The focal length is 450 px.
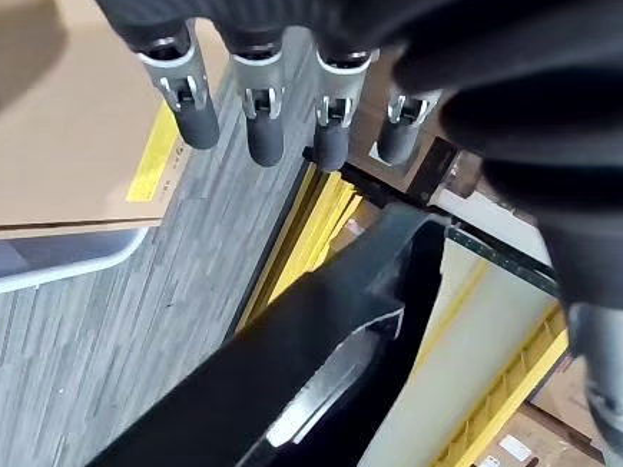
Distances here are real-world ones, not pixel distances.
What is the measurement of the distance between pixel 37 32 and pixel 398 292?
26.6 centimetres

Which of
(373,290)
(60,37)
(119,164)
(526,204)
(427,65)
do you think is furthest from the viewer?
(119,164)

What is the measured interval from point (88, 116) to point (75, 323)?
108.7 cm

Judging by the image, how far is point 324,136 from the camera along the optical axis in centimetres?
17.5

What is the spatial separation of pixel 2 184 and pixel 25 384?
1.15 m

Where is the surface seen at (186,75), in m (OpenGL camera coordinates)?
(-0.031, 0.039, -0.118)

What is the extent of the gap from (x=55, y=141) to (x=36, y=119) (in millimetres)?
22

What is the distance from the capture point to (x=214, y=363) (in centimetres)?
8.9

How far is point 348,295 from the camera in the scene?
112 mm

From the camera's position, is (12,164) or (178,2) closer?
(178,2)

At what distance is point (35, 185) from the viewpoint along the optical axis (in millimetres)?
334

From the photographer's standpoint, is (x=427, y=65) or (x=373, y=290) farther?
(x=373, y=290)

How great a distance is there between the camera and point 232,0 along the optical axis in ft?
0.23

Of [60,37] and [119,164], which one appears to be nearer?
[60,37]

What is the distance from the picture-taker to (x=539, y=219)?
8.5 cm

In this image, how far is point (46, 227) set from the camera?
35.7 centimetres

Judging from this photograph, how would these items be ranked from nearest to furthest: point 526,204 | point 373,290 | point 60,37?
point 526,204 < point 373,290 < point 60,37

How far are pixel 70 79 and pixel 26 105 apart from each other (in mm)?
35

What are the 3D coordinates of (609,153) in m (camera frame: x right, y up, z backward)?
(0.043, 0.011, -0.066)

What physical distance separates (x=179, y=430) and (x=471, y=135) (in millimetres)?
70

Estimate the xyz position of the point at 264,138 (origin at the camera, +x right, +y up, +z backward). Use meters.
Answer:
(-0.018, 0.036, -0.178)

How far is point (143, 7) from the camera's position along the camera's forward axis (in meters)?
0.08

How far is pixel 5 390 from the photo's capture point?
114.4 cm
